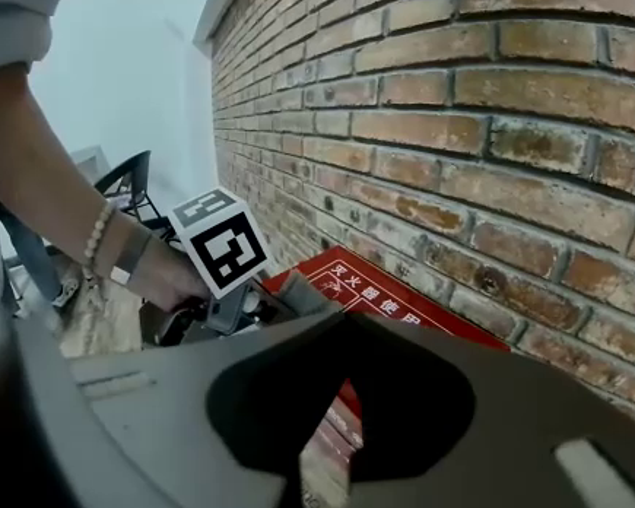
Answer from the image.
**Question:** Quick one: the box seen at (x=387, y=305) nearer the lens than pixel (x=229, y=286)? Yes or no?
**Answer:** No

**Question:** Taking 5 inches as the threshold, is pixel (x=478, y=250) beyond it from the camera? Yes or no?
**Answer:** Yes

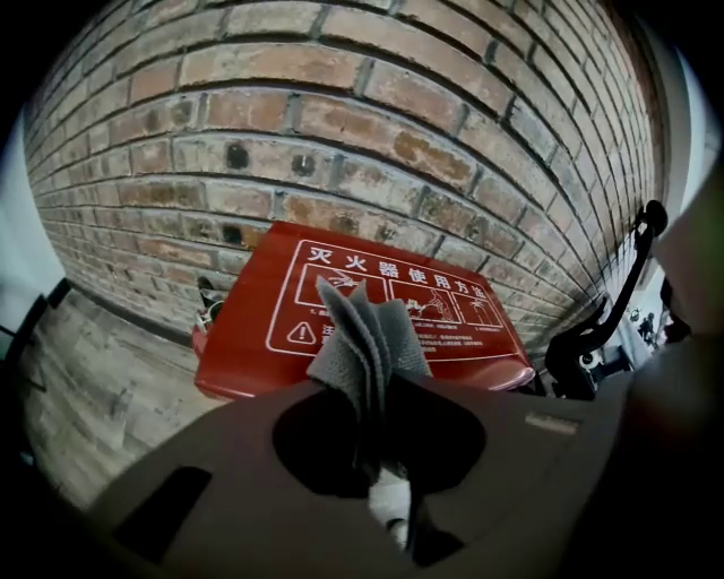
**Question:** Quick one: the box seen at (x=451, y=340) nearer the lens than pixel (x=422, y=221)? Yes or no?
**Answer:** Yes

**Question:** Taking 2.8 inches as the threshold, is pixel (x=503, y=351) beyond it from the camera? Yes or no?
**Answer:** Yes

